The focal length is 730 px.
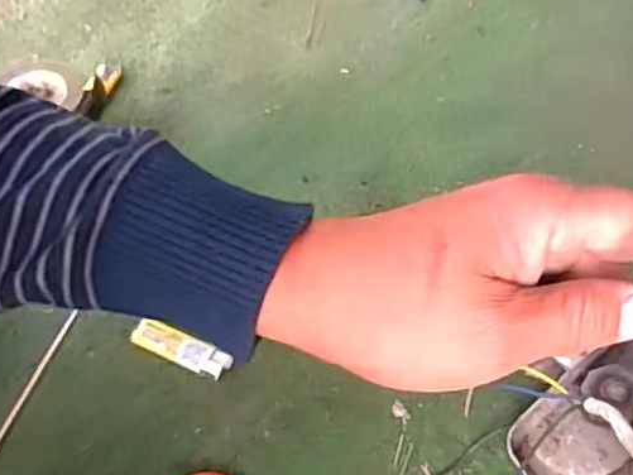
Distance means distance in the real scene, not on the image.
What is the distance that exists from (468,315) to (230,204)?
9.9 centimetres

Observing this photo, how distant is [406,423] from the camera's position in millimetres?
562

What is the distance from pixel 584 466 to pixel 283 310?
358mm

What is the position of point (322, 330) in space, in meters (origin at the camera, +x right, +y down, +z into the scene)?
(0.003, 0.032, 0.252)

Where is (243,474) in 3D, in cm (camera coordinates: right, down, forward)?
(-5.2, 17.7, 54.8)

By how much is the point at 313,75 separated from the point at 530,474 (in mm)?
428

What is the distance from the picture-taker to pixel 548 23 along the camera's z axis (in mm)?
719

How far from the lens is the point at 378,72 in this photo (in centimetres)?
72.3

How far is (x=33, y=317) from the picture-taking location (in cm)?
65.0

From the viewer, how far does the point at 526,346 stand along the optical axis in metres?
0.233

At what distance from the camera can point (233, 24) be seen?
2.553 ft

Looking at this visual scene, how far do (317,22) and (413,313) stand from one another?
1.908ft

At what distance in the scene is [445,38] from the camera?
0.730 m

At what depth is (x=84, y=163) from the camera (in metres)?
0.262

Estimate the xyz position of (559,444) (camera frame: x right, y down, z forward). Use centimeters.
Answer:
(18.2, 15.4, 51.7)

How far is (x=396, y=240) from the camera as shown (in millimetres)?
244
